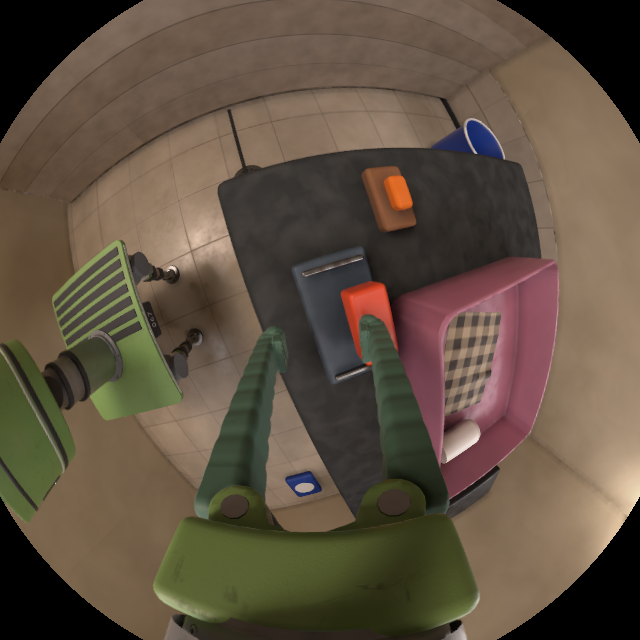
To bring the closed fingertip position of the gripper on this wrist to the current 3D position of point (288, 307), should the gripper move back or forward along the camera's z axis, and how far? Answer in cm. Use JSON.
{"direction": "forward", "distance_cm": 7.6}

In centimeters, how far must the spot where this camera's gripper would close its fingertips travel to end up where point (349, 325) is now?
5.1

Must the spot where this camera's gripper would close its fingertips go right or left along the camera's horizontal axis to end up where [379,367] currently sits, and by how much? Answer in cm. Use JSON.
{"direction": "right", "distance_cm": 3.4}

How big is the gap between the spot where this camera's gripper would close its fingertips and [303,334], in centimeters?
9.3

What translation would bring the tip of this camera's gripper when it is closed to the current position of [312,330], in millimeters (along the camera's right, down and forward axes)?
(-13, -7, 61)

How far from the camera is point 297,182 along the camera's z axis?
270 millimetres

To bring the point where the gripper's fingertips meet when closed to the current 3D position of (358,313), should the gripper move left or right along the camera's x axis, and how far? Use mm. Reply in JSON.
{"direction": "right", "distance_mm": 38}

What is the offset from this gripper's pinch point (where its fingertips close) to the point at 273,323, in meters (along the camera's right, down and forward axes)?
(-0.069, -0.016, 0.077)

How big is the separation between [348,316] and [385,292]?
0.172 feet

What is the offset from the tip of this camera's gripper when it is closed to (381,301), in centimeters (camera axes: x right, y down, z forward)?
(6.4, -4.1, -0.1)

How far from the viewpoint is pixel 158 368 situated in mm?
561

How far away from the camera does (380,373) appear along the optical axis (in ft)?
0.403

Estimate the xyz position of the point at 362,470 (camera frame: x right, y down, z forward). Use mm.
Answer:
(98, 347, 419)

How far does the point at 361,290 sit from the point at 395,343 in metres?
0.076

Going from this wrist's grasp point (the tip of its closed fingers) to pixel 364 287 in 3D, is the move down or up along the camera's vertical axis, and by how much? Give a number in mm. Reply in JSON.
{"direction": "up", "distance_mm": 56}

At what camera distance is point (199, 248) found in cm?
96.2

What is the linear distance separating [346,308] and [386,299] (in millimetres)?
48

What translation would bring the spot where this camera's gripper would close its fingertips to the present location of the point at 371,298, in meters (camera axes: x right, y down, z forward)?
(0.052, -0.044, -0.003)

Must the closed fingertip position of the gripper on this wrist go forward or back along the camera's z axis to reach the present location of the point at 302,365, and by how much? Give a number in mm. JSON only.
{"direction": "forward", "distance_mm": 100}

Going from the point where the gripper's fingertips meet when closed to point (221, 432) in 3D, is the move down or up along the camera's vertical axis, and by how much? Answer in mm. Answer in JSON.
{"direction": "down", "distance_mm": 31}
